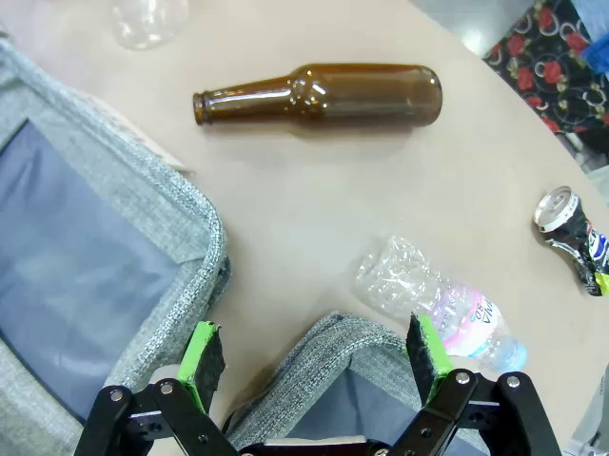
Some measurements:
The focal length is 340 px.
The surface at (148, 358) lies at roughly 14 cm from the camera.
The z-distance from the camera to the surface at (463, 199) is 29 cm.
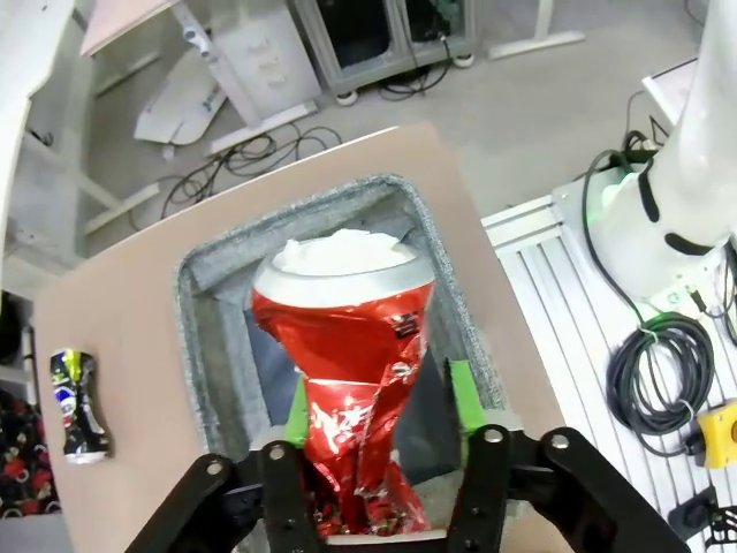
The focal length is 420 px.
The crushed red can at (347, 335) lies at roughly 11 cm from the camera.
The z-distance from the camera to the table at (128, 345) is 42 cm.
